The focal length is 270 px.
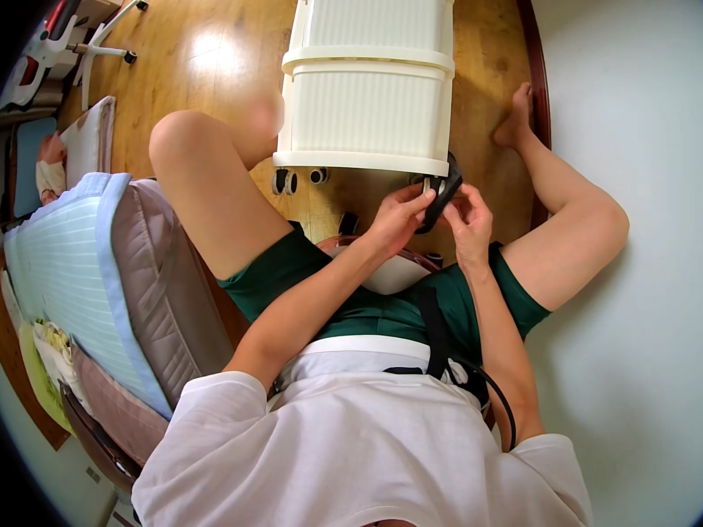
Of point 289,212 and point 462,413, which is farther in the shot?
point 289,212

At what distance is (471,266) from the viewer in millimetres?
362

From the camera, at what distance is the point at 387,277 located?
507 mm

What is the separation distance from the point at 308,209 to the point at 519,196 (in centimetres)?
63.1

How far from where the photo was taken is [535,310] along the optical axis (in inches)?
13.71

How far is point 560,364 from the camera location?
51.9 cm

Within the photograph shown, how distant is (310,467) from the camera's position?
17.4 cm

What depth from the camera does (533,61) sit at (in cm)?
48.0

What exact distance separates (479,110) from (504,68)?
17.9 centimetres

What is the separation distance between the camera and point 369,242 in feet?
1.261

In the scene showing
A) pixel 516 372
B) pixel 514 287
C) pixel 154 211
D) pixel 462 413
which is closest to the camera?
pixel 462 413

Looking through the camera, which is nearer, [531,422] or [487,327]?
[531,422]

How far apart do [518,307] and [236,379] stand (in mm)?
403

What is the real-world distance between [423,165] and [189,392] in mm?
429

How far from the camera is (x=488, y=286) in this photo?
1.155 ft

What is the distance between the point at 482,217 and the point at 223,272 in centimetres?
38.3

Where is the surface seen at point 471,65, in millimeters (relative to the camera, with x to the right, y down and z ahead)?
(332, -579, 569)

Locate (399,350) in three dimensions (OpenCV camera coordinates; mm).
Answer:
(60, 112, 330)

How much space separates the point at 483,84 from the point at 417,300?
2.150ft

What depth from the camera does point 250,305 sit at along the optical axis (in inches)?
15.09

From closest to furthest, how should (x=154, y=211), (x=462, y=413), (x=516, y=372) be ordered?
1. (x=462, y=413)
2. (x=516, y=372)
3. (x=154, y=211)

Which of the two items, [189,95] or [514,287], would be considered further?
[189,95]

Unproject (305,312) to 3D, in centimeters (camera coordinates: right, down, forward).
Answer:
(-6.3, 6.7, 35.9)
